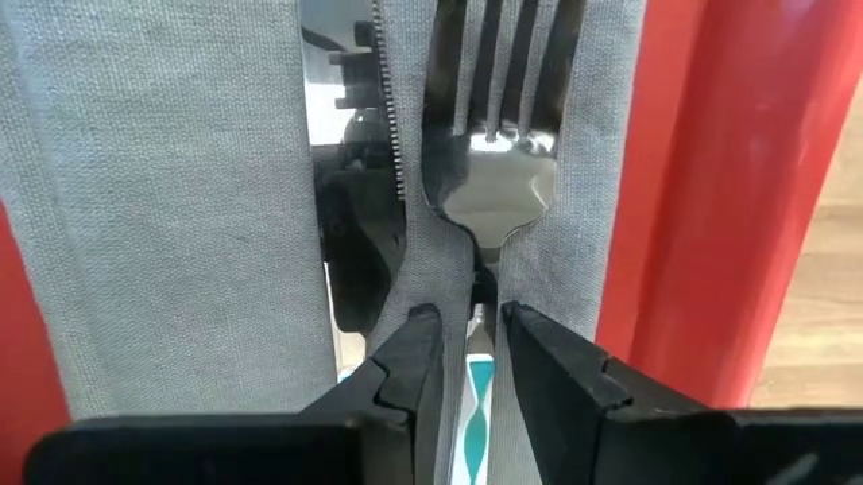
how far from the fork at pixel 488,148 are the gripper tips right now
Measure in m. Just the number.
0.042
